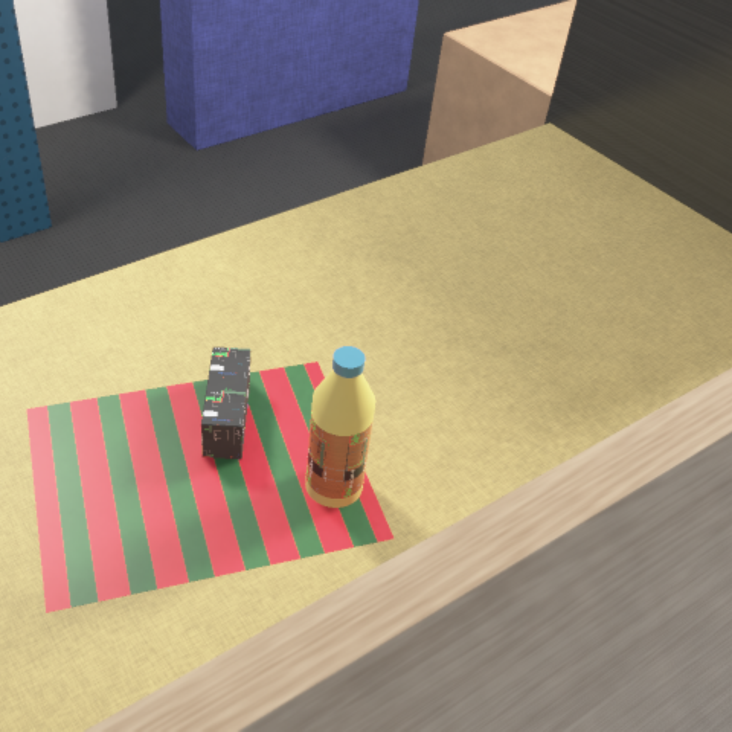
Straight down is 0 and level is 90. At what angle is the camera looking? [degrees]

47 degrees.

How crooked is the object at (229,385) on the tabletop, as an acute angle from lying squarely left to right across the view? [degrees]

89 degrees.

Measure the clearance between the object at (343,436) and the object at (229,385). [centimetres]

7.4 centimeters.

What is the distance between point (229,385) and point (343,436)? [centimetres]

18.0 centimeters.

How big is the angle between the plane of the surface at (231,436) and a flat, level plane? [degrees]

90 degrees.

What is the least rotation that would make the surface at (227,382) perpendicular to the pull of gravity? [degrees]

0 degrees.

